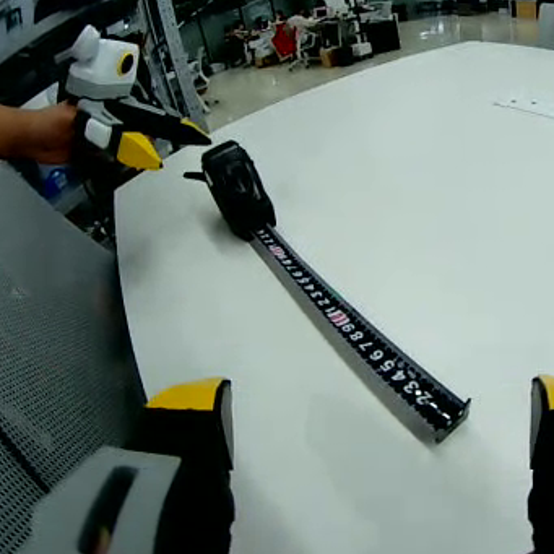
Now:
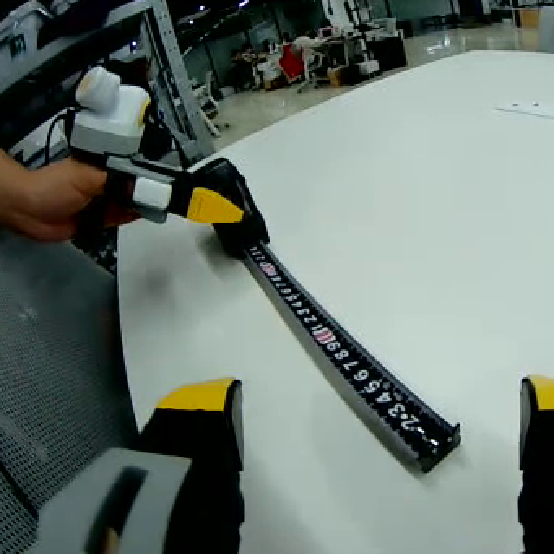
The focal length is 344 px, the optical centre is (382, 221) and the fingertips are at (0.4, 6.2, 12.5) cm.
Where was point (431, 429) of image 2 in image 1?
[443, 404]
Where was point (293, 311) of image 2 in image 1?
[306, 293]
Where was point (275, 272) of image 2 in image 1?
[285, 255]
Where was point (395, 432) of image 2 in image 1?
[411, 407]
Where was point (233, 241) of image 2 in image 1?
[239, 222]
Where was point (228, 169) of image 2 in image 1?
[238, 153]
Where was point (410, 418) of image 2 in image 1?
[423, 394]
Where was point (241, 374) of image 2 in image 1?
[237, 367]
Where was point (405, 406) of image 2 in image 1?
[419, 384]
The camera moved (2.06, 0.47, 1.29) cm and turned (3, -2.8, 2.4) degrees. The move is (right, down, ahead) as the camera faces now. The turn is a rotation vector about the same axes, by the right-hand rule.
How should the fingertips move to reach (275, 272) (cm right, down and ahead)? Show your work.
In image 1: (285, 255)
Lens distortion: small
Corrected for the turn = (285, 255) rotated by (-3, 2.8, -2.4) degrees = (304, 276)
Parallax in x = 304 - 275 = 29 px
Pixels from centre = 304 - 382 = -78 px
Depth = (focal length × move right - pixels from centre × move ahead) / parallax = (344 × 2.06 - (-78) × 1.29) / 29 = (708.64 - (-100.62)) / 29 = 809.26 / 29 = 27.9 cm
Right of the camera ≈ -9.0 cm
Down from the camera ≈ 4.3 cm
Offset = (right, down, depth) - fingertips = (-9.0, 4.3, 27.9) - (0.4, 6.2, 12.5) = (-9.4, -1.9, 15.4) cm
If I closed now, would that point be between the fingertips? no
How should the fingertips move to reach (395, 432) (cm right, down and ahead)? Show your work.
In image 1: (411, 407)
Lens distortion: large, but it has little effect on this depth
Corrected for the turn = (411, 407) rotated by (-3, 2.8, -2.4) degrees = (438, 430)
Parallax in x = 438 - 395 = 43 px
Pixels from centre = 438 - 382 = 56 px
Depth = (focal length × move right - pixels from centre × move ahead) / parallax = (344 × 2.06 - 56 × 1.29) / 43 = (708.64 - 72.24) / 43 = 636.4 / 43 = 14.8 cm
Right of the camera ≈ 0.7 cm
Down from the camera ≈ 10.5 cm
Offset = (right, down, depth) - fingertips = (0.7, 10.5, 14.8) - (0.4, 6.2, 12.5) = (0.3, 4.3, 2.3) cm
If I closed now, would that point be between the fingertips? no
